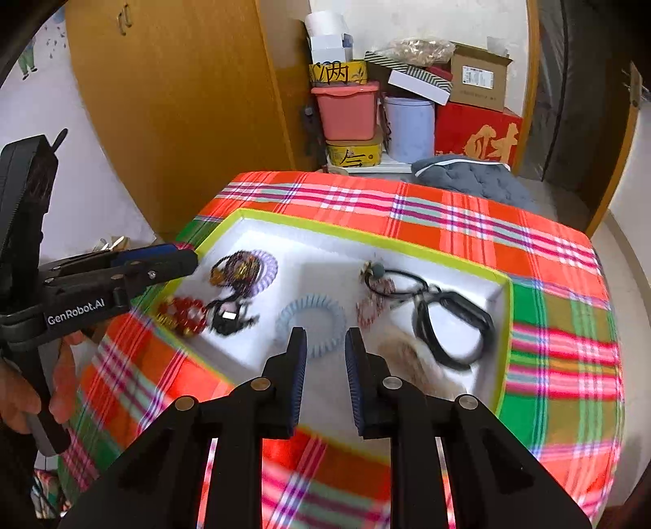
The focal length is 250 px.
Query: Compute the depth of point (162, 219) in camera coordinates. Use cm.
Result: 94.7 cm.
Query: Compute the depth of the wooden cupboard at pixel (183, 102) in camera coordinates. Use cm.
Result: 50.4 cm.
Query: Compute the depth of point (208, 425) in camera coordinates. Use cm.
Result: 6.4 cm.
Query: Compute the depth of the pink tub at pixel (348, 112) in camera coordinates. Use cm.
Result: 70.8 cm.
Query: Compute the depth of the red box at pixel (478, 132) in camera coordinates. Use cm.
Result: 74.0 cm.
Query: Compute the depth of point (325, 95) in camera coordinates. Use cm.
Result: 67.0 cm.
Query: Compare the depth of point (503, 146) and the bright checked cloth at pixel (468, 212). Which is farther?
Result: Point (503, 146).
